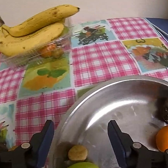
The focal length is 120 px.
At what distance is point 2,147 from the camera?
5.75 inches

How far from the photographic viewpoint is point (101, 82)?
0.207 meters

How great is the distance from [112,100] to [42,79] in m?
0.147

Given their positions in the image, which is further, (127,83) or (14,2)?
(14,2)

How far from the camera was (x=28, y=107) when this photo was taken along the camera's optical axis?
20.4 centimetres

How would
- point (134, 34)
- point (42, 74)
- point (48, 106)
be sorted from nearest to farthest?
point (48, 106) < point (42, 74) < point (134, 34)

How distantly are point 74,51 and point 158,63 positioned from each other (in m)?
0.191

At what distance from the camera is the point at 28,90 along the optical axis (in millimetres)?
225

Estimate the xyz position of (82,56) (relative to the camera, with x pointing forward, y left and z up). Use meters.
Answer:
(0.259, 0.004, 0.061)

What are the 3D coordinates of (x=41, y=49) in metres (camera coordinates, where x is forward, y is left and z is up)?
(0.234, 0.089, 0.074)

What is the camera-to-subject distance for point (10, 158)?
5.7cm

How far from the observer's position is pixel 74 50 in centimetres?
28.2

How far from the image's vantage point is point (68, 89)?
0.209 metres

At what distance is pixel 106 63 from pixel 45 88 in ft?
0.422

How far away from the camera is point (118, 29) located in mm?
308

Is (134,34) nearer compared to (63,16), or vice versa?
(63,16)

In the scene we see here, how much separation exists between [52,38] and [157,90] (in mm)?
225
